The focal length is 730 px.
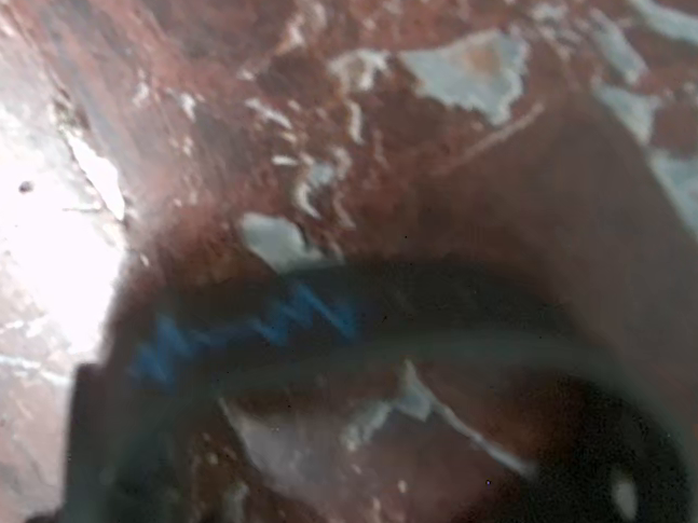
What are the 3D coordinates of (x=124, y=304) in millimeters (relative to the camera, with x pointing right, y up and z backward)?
(-33, -6, -106)

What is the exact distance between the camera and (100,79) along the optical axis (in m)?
0.09

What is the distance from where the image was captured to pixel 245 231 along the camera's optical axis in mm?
101

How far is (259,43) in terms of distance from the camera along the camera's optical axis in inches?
3.56

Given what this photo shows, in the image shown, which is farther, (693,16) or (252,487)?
(252,487)

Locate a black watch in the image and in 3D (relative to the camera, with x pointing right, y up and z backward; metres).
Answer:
(393, 297), at (0.004, -0.004, -0.105)

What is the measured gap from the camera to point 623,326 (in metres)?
0.11

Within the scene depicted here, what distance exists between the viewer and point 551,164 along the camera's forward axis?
0.326 feet

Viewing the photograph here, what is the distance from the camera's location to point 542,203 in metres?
0.10

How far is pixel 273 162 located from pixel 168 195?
15 millimetres

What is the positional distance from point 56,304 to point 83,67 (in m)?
0.04

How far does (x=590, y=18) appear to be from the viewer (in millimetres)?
92

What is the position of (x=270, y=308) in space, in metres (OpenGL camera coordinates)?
(-0.012, -0.006, -0.105)

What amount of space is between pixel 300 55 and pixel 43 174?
0.04 meters

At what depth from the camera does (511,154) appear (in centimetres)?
9.9

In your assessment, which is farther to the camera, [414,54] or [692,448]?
[692,448]

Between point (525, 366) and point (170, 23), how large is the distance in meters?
0.06
